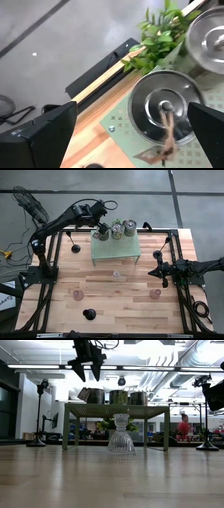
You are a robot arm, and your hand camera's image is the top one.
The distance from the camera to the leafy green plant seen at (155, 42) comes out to 10.2 inches.
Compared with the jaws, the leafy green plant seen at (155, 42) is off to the right.
